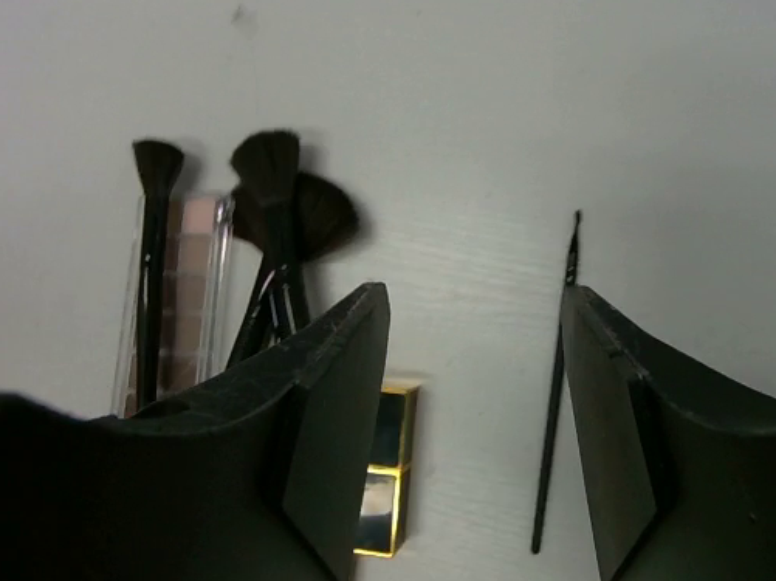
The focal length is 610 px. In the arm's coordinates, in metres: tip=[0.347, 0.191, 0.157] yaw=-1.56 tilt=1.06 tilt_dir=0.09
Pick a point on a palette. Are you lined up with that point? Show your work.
Palette: pixel (197, 244)
Spot straight below the gripper: (521, 317)
Gap right in the image ≈ -0.173 m
Gap up in the image ≈ 0.040 m
Image right, in the arm's axes = (cos(yaw), sin(yaw)) = (cos(-1.56), sin(-1.56)) = (0.011, -1.000)
Image up, in the arm's axes = (-sin(yaw), cos(yaw)) = (1.000, 0.011)
Move = gap right × image right + gap up × image up = -0.173 × (0.011, -1.000) + 0.040 × (1.000, 0.011) = (0.038, 0.173) m
Target = tip + move = (0.347, 0.191) + (0.038, 0.173) = (0.385, 0.364) m
Distance to move = √(0.038² + 0.173²) = 0.177 m
Lined up (within 0.02 m)? 0.177 ≥ 0.02, so no
